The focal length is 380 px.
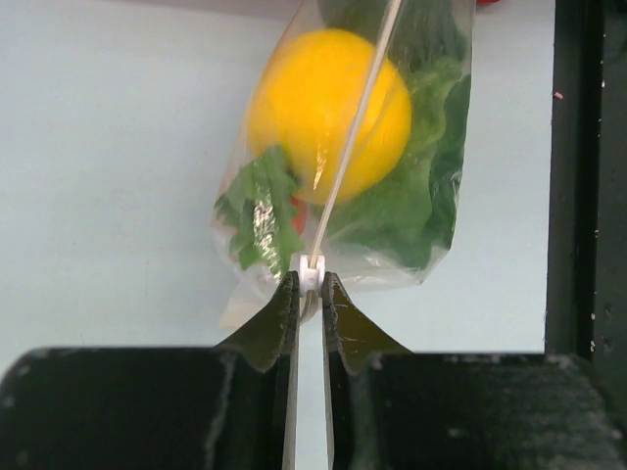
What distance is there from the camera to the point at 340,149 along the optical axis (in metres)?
0.15

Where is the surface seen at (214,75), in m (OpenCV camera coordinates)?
(-0.093, -0.143, 0.357)

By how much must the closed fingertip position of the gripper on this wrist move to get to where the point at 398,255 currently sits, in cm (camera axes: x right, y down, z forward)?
(4.3, -0.6, 4.0)

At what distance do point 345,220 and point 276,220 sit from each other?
35 millimetres

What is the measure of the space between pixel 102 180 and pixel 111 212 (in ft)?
0.10

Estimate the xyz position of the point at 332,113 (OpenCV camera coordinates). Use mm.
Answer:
(7, -46, 152)

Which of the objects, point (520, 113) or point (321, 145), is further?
point (520, 113)

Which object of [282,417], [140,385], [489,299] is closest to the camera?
[140,385]

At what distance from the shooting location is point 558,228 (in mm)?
355

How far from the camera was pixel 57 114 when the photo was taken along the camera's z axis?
1.171 ft

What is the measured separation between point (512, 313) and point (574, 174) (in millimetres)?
144

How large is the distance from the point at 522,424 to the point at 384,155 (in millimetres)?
148

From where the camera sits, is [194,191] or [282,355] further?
[194,191]

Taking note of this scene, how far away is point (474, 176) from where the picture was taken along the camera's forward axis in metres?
0.35

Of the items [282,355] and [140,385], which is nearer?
[140,385]

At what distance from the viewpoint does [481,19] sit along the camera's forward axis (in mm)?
355

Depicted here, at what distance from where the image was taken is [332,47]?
0.16 m

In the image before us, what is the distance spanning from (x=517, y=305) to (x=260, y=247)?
11.45 inches

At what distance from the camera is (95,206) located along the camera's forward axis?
0.35m

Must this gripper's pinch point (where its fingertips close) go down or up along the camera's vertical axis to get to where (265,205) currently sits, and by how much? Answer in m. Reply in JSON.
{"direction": "up", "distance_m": 0.028}

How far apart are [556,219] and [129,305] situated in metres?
0.40

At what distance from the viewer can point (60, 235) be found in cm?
35.1

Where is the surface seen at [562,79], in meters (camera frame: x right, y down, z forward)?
(0.237, -0.143, 0.365)

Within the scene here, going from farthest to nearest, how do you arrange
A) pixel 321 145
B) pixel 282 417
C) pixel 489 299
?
pixel 489 299 > pixel 321 145 > pixel 282 417

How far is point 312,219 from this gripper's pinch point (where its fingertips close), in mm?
22

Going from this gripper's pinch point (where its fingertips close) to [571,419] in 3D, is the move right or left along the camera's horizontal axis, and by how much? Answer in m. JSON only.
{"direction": "right", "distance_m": 0.023}

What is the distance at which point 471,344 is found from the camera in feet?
1.14
